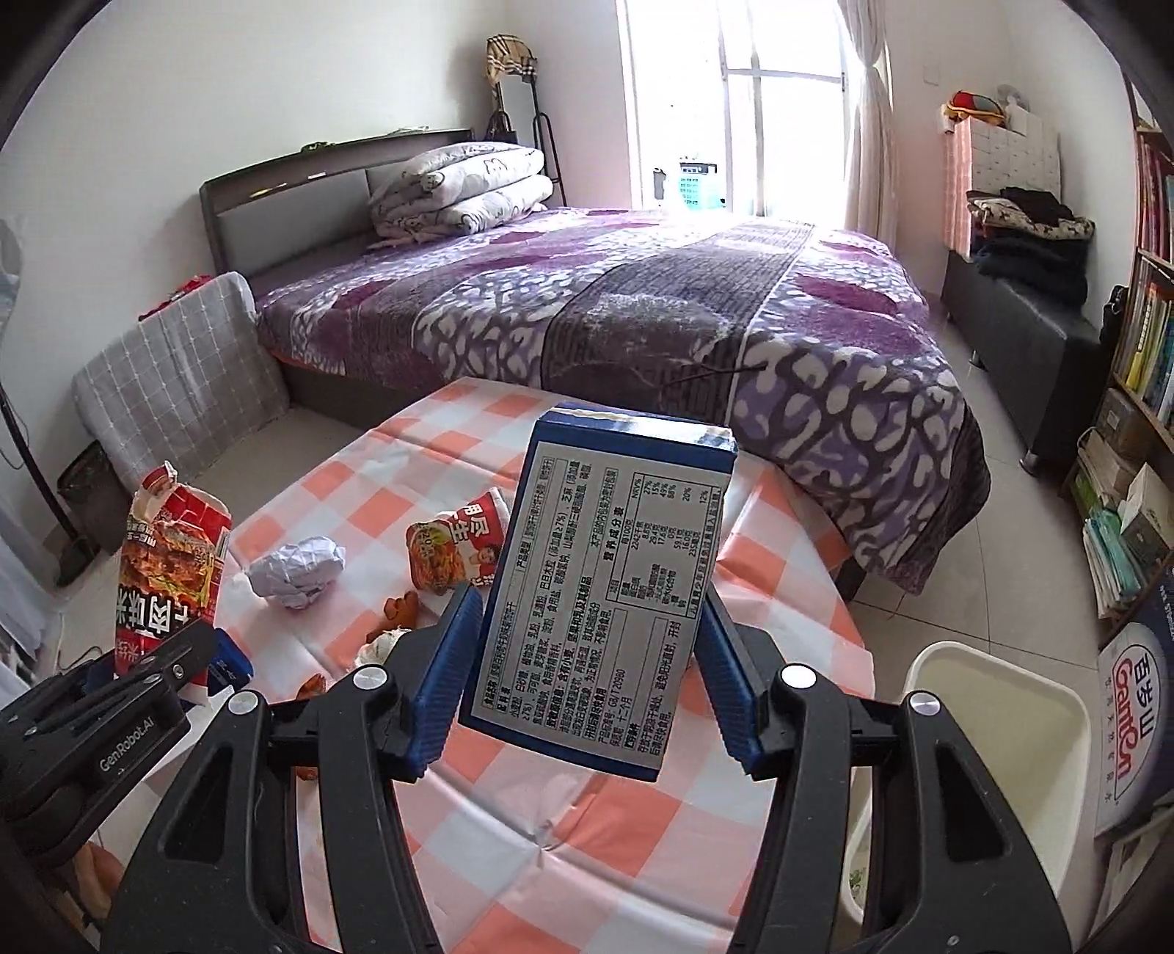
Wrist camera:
<question>How wide is the blue-edged carton at x=602, y=601 where the fingers would close on it?</question>
<answer>2.0 in</answer>
<question>Between the purple blanket at x=660, y=315 and the blue-edged carton at x=602, y=601, how far is it?</question>
<answer>20.0 in</answer>
<question>Estimate the camera's range to the blue-edged carton at x=602, y=601.</question>
<answer>4.2 in</answer>
